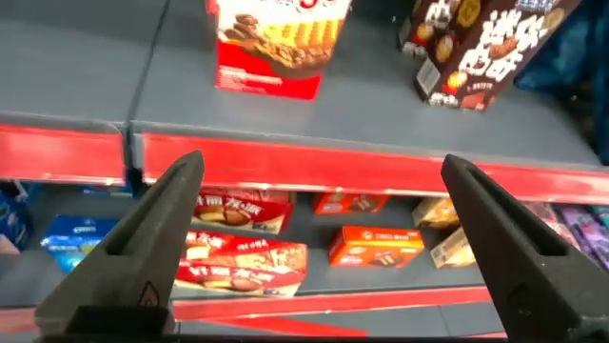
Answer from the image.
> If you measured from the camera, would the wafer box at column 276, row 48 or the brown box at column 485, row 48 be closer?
the wafer box
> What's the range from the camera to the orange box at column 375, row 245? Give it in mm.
617 millimetres
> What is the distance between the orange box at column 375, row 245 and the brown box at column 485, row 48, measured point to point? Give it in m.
0.408 metres
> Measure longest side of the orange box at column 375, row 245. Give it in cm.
19.5 centimetres
